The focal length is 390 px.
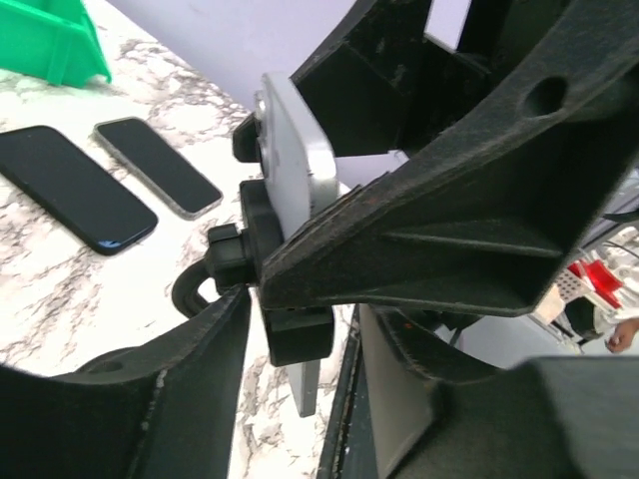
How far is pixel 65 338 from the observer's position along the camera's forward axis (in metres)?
0.287

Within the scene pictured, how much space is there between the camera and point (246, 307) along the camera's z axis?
13.8 centimetres

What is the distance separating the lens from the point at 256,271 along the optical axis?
0.471 ft

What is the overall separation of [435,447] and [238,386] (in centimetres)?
8.2

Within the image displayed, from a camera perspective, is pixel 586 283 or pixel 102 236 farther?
pixel 586 283

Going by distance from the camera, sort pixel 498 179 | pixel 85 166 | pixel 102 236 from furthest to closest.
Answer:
pixel 85 166 → pixel 102 236 → pixel 498 179

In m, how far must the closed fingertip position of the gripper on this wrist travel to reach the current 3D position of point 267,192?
0.042

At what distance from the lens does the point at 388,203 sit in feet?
0.300

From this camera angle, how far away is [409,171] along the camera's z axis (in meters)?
0.091

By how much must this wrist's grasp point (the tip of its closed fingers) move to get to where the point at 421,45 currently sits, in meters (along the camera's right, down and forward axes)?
(0.046, -0.098, 0.006)

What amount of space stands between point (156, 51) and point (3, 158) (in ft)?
1.268

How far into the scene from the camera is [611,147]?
86 mm

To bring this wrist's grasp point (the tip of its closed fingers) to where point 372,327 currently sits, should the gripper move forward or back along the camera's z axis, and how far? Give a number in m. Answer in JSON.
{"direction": "back", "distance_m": 0.040}

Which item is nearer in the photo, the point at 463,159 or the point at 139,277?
the point at 463,159

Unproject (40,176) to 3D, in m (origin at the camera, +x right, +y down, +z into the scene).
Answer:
(-0.255, -0.062, 0.349)

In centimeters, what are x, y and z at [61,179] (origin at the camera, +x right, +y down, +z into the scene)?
(-24.3, -6.1, 36.0)

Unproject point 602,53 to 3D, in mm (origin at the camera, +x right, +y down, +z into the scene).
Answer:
(52, -35, 72)

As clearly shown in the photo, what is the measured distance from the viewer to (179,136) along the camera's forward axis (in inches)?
20.80

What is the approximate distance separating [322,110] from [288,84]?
0.137 feet

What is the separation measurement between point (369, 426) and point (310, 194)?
0.368 m

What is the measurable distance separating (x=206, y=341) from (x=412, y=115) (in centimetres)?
13.2

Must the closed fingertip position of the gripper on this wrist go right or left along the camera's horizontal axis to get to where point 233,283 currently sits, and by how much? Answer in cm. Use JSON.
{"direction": "left", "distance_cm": 2.7}

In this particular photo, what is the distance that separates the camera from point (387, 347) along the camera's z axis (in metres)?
0.088

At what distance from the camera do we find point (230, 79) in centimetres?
70.0

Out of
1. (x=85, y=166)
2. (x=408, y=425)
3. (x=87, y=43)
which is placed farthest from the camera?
(x=87, y=43)

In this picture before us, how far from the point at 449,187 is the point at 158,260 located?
0.344 m
